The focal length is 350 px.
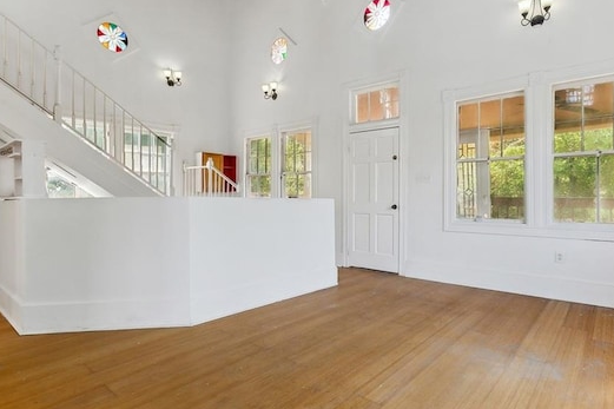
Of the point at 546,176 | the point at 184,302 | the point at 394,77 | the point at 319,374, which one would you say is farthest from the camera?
the point at 394,77

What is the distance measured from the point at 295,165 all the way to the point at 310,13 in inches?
105

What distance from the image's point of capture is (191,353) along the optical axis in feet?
8.38

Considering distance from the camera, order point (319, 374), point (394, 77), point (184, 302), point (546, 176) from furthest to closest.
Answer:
point (394, 77) → point (546, 176) → point (184, 302) → point (319, 374)

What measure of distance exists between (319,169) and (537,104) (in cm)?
328

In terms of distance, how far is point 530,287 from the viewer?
376 cm

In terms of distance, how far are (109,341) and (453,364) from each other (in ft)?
8.29

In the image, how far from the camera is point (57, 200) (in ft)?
9.72

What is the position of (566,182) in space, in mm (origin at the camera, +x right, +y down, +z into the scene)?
(2843, -247, 3598)

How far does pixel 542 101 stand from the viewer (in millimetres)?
3656

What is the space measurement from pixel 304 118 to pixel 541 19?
3.67 meters

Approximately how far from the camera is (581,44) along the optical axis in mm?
3378

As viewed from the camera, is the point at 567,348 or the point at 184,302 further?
the point at 184,302

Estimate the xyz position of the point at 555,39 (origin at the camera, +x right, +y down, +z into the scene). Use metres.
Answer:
(2.72, -1.80, 3.53)

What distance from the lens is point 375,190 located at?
16.9 feet

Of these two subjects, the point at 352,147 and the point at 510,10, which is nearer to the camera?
the point at 510,10

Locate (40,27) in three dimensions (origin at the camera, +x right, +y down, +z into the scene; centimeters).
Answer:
(-399, -267, 540)

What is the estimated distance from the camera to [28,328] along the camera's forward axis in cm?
299

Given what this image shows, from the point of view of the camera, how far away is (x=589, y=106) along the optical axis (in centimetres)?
346

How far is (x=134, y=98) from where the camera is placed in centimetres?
633

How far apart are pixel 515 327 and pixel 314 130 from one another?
165 inches

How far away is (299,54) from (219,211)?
158 inches

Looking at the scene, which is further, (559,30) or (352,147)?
(352,147)
